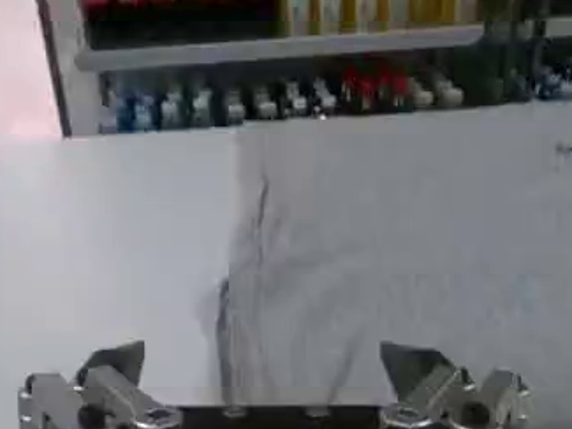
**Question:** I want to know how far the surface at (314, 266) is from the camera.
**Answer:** 0.346 metres

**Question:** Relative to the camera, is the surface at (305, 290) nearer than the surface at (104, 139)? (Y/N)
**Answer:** Y

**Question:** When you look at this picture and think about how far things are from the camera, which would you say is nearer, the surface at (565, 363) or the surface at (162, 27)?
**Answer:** the surface at (565, 363)

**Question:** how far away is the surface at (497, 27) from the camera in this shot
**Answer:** 1.263 metres

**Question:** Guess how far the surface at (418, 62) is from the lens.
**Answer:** 1.529 metres

